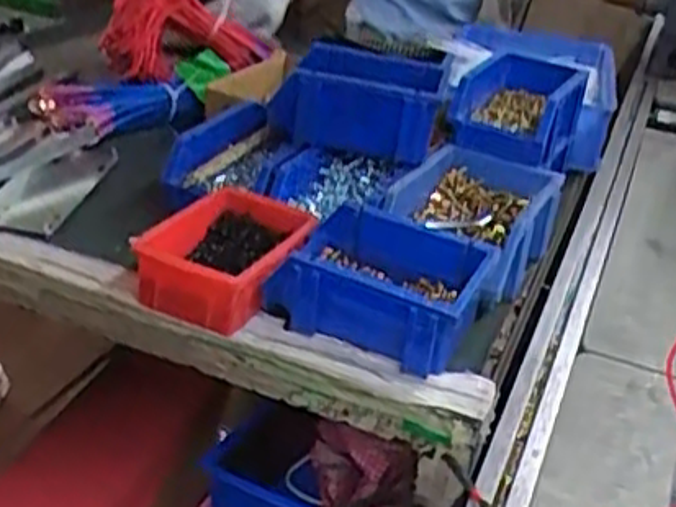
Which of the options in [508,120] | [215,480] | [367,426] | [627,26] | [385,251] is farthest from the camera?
[627,26]

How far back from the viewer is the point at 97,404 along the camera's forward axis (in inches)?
47.06

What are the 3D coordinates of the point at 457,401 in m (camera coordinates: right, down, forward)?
(0.087, 0.108, 0.680)

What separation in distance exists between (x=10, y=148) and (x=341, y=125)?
354 millimetres

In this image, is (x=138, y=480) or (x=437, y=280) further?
(x=138, y=480)

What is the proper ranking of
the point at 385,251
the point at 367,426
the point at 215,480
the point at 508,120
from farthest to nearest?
the point at 508,120
the point at 215,480
the point at 385,251
the point at 367,426

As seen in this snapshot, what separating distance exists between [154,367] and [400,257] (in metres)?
0.496

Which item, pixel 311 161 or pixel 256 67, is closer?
pixel 311 161

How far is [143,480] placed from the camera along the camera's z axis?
1186mm

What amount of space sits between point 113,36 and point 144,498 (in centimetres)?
57.0

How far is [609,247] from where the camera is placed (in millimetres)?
996

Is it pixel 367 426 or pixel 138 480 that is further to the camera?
pixel 138 480

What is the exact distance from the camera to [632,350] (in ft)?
2.636

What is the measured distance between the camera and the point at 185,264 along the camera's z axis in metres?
0.690

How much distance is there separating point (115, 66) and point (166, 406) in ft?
1.375

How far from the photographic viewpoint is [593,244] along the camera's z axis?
1.013 m

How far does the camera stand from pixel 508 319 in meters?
0.780

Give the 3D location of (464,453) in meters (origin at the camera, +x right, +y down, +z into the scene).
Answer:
(0.091, 0.144, 0.671)

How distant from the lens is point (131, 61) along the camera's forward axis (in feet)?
3.633

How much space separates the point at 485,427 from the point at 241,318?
0.204 meters

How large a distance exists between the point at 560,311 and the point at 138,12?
61.0cm

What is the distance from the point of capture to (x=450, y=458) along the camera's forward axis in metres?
0.671

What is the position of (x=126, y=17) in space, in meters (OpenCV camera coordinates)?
(-0.252, -0.282, 1.123)
